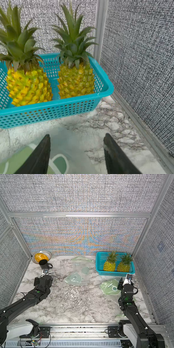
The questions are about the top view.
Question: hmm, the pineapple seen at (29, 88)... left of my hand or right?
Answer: left

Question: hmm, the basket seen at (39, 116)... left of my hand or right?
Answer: left

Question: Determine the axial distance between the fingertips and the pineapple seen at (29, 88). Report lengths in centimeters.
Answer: 14.1 centimeters

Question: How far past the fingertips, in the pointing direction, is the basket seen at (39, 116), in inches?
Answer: 5.3 inches

